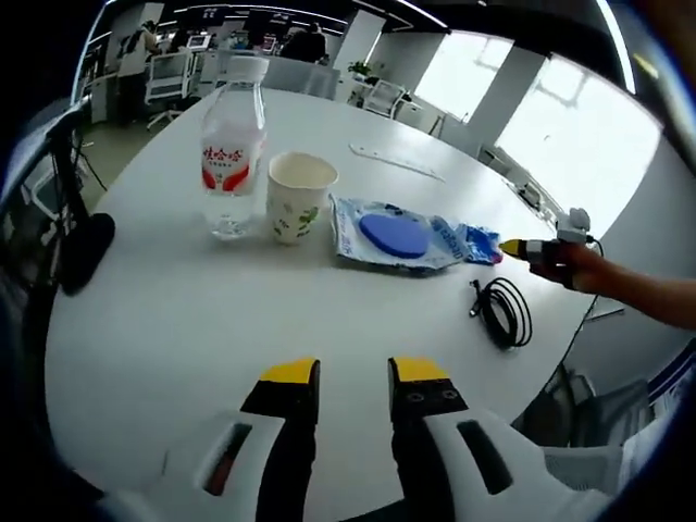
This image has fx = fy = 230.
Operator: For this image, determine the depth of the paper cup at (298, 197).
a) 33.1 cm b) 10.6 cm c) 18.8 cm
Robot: c
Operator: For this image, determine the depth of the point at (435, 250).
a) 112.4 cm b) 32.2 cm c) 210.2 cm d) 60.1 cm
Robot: b
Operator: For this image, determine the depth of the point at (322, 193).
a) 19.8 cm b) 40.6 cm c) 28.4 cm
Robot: a
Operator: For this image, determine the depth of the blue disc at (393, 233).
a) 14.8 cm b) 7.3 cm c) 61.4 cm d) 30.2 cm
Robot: d
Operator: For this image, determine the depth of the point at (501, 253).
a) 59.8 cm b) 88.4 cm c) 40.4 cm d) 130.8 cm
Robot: c
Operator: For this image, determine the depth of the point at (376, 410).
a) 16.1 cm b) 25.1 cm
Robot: a
